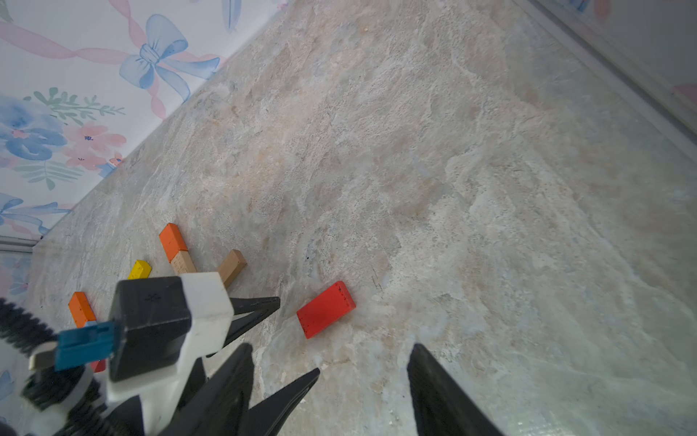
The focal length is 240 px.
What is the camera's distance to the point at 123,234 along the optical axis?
1.594ft

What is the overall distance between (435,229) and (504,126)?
0.116m

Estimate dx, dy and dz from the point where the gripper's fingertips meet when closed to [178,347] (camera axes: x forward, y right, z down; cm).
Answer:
(1.9, -7.3, 0.6)

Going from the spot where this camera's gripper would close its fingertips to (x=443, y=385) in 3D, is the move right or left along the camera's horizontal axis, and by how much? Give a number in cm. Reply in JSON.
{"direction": "right", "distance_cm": 3.1}

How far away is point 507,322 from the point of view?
0.205 metres

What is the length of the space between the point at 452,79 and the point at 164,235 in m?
0.467

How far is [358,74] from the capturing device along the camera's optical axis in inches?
12.96

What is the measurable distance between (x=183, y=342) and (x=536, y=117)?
32.0 cm

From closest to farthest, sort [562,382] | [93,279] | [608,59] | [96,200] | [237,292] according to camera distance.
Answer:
[562,382]
[608,59]
[237,292]
[93,279]
[96,200]

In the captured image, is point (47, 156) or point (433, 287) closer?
point (433, 287)

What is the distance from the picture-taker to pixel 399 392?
227mm

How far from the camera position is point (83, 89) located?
0.452 meters

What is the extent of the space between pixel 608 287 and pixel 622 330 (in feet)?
0.092

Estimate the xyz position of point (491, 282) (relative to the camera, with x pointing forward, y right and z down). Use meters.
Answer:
(0.216, 0.141, 0.053)

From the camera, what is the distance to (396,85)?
30.1 cm

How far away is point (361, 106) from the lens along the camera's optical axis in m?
0.316

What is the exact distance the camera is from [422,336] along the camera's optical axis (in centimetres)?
22.9

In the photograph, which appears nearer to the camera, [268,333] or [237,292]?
[268,333]

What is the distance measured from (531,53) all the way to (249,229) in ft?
1.231

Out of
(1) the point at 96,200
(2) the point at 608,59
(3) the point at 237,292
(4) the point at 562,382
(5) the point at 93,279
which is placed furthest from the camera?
(1) the point at 96,200

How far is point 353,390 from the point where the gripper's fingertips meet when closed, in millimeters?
187

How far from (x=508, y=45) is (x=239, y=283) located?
409 millimetres

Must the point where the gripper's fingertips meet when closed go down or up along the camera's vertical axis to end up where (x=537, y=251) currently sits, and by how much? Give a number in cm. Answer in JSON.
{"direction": "up", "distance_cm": 2.3}

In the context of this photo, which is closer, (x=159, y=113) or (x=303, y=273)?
(x=303, y=273)

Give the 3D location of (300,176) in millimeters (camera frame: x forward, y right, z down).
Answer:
(332, -44, -53)

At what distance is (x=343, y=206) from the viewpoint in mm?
296

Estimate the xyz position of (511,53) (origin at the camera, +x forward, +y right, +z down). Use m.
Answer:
(0.252, 0.185, -0.158)
